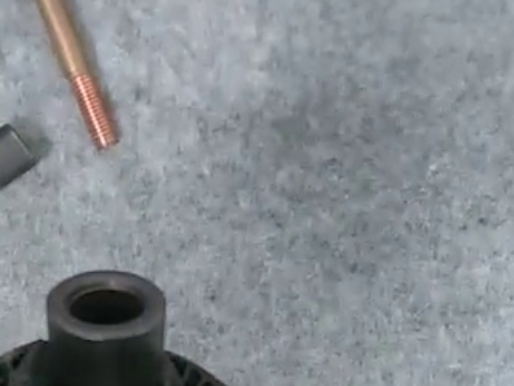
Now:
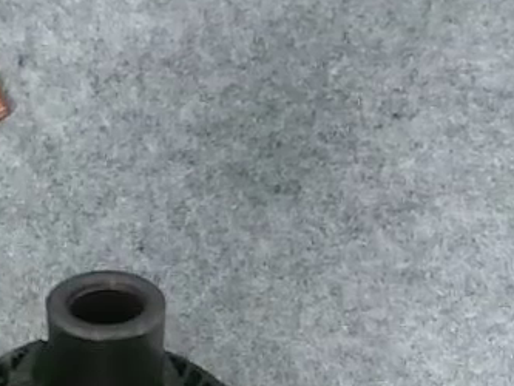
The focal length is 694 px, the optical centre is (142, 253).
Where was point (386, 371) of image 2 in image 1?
out of view
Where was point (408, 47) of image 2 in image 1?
[509, 156]
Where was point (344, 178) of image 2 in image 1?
[420, 270]
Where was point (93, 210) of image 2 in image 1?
[175, 252]
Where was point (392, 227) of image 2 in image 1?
[454, 327]
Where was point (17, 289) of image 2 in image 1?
hidden
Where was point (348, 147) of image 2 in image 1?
[430, 241]
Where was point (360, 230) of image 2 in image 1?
[423, 324]
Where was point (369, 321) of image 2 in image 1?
out of view
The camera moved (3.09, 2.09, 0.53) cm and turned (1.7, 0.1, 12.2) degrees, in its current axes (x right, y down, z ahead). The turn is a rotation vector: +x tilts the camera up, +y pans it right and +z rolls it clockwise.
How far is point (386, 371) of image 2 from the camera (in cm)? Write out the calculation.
Same point in image 1: out of view, so can't triangulate
Estimated depth ≈ 27.5 cm
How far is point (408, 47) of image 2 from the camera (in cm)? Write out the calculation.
Same point in image 1: (509, 156)
Lens distortion: small
With the camera's turn undone = (509, 156) rotated by (-1.7, -0.1, -12.2) degrees = (479, 102)
Shift in x = 479 - 408 = 71 px
Pixels from centre = 479 - 142 = 337 px
Depth = (focal length · move right - pixels from centre · move ahead) / shift = (694 · 3.09 - 337 · 0.53) / 71 = (2144.46 - 178.61) / 71 = 1965.85 / 71 = 27.7 cm
